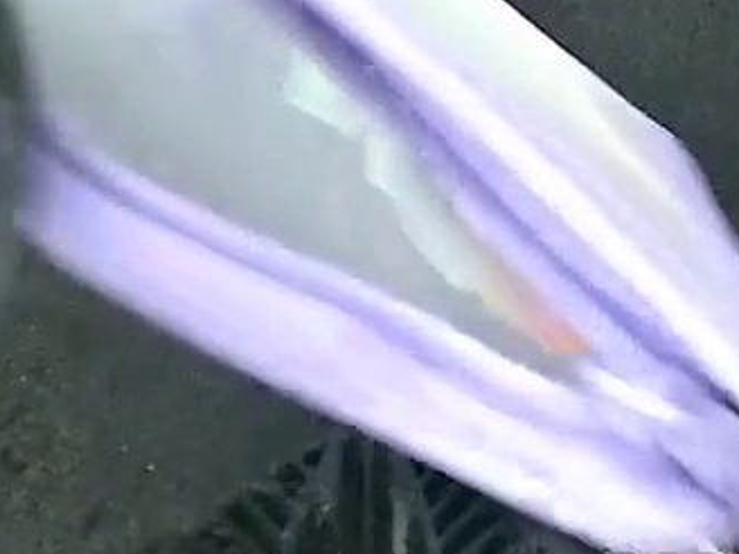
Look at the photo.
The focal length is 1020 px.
Which is nearest the camera out of pixel <221, 550> and pixel <672, 70>?
Answer: pixel <221, 550>
does pixel <438, 415> exceed 0.05m in distance from the camera
Reply YES or NO.
Answer: YES
Pixel <273, 489> and pixel <719, 152>: how much farther off is the second one, in m?
Answer: about 0.161m
Tell me the distance between pixel <706, 52> and pixel <111, 489>. (Unit: m)
Answer: about 0.203m
Pixel <719, 152> from pixel <672, 70>, distance, in m?
Answer: about 0.026m
Looking at this photo, what's the depth of pixel <111, 489>, in m?
Answer: about 0.280m
